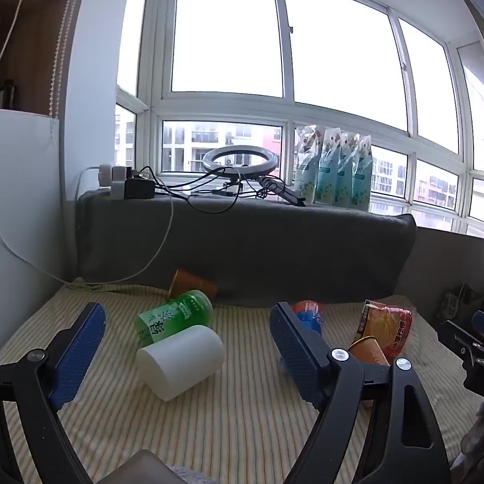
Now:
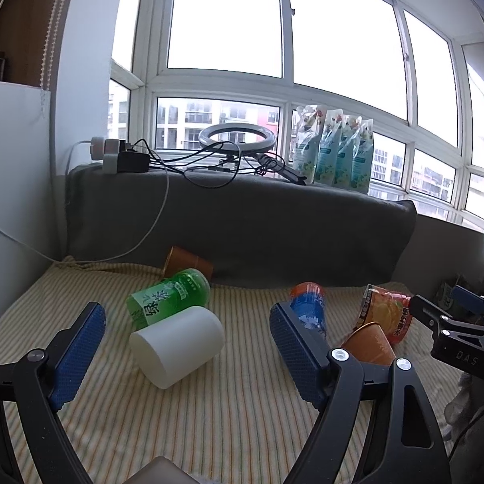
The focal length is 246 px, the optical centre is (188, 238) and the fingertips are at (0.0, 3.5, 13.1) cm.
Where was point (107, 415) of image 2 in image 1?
[114, 424]
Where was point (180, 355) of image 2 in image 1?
[183, 369]
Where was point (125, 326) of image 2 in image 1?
[132, 343]
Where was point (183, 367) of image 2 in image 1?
[186, 381]
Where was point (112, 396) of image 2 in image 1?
[118, 407]
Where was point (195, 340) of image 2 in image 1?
[197, 356]
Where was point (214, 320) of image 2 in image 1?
[215, 337]
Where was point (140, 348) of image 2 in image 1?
[145, 362]
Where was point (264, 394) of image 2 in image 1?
[262, 407]
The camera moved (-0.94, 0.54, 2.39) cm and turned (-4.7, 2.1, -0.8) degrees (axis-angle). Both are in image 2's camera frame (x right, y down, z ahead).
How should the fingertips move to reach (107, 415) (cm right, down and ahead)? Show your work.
In image 1: (114, 424)
Lens distortion: too large to triangulate
Depth by eye: about 19.9 cm
Right of the camera: about -8.5 cm
Down from the camera: about 18.6 cm
Offset = (right, down, depth) - fingertips = (-8.5, 18.6, 19.9) - (0.0, 3.5, 13.1) = (-8.5, 15.1, 6.8) cm
Between the fingers? no
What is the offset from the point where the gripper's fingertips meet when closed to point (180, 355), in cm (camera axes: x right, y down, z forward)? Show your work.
In image 1: (183, 369)
Lens distortion: too large to triangulate
Depth by eye: about 23.3 cm
Right of the camera: about -0.9 cm
Down from the camera: about 12.0 cm
Offset = (right, down, depth) - fingertips = (-0.9, 12.0, 23.3) - (0.0, 3.5, 13.1) = (-0.9, 8.5, 10.2) cm
Between the fingers? no
